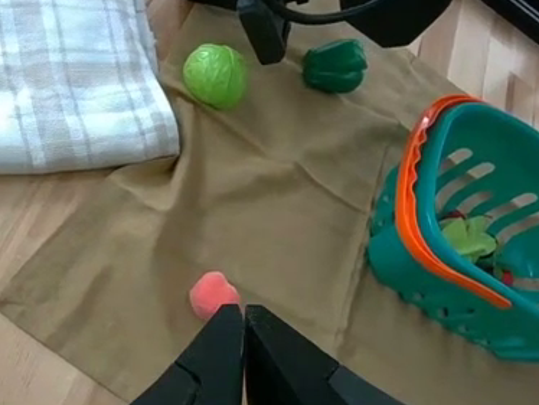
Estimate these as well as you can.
Query: Measure the width of the green ball located at (215, 65) from the image. Give it in inches. Digits only.
Result: 2.0
Query: The green pepper located at (335, 61): how wide? Give it in inches. Digits only.
Result: 2.2
Query: In terms of depth, which comes first from the camera: the green ball located at (215, 65) or the green pepper located at (335, 61)?
Result: green ball
